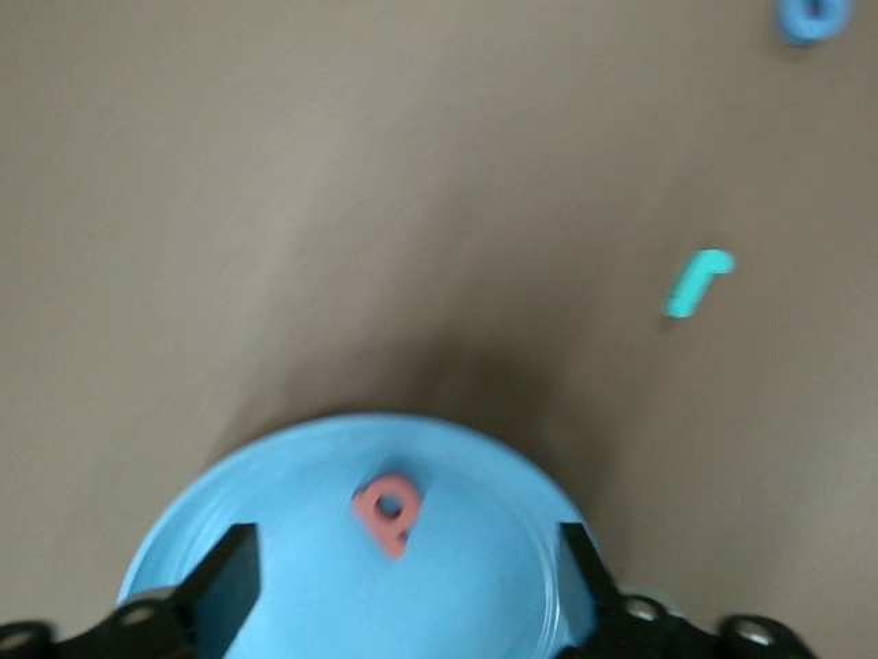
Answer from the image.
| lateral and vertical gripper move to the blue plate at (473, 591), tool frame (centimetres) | right: 2.3 and down: 5.3 |
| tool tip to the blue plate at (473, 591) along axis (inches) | 2.3 |
